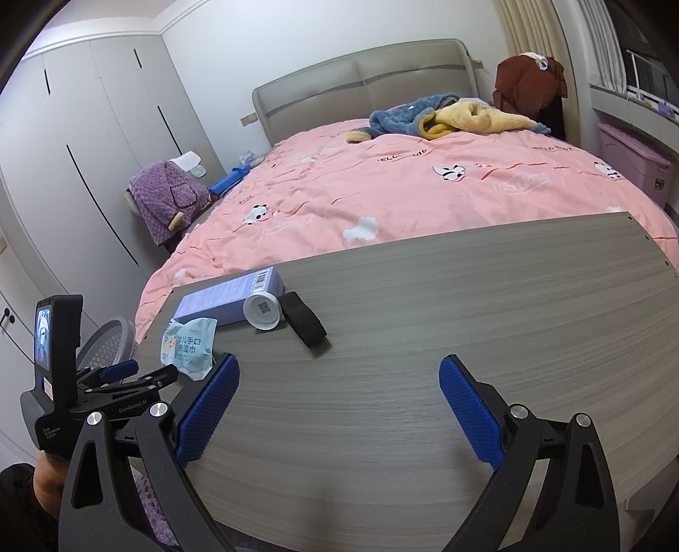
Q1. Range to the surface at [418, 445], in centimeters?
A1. It's about 14.0 centimeters away.

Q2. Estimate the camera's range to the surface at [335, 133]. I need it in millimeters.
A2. Looks like 1479 millimeters.

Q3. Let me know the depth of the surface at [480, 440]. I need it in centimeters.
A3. It's 6.8 centimeters away.

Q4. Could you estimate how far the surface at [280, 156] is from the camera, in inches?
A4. I'd say 57.4 inches.

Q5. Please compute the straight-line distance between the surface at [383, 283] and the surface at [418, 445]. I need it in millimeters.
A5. 159 millimeters or so.

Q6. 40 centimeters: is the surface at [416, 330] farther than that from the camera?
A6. nope

